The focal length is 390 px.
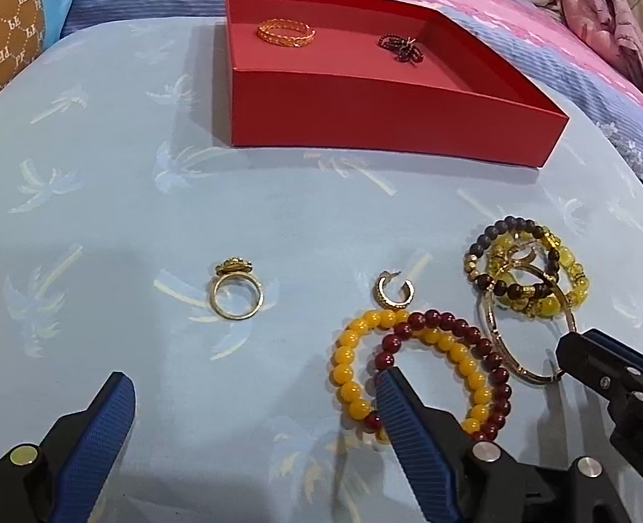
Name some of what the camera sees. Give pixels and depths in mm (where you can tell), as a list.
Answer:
- gold filigree band (286, 33)
- pale blue palm-print tabletop (99, 210): 167 mm
- yellow bead bracelet (345, 364)
- small dark beaded ornament (401, 47): 353 mm
- small gold hoop earring (393, 291)
- dark red bead bracelet (486, 358)

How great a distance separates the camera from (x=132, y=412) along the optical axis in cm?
10.8

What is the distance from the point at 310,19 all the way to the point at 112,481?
0.425m

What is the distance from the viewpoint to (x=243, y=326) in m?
0.147

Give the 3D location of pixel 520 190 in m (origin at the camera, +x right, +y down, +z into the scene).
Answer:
(0.141, -0.049, 0.247)

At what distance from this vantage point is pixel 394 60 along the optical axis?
1.145 feet

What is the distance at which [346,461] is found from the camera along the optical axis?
0.124 metres

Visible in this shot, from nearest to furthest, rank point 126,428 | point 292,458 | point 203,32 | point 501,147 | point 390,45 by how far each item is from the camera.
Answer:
point 126,428 < point 292,458 < point 501,147 < point 203,32 < point 390,45

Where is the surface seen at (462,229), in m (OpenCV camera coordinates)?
(0.078, -0.017, 0.207)

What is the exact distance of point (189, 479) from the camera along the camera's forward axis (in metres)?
0.108

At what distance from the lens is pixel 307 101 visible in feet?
0.647

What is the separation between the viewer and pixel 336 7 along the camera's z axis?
14.04 inches

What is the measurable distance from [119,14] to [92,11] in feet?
0.130

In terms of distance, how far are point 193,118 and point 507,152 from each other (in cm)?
21.6

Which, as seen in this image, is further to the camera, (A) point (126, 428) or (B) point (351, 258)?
(B) point (351, 258)

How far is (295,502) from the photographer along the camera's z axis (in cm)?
11.1

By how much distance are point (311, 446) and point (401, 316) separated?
66 mm

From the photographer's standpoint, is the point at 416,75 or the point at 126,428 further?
the point at 416,75
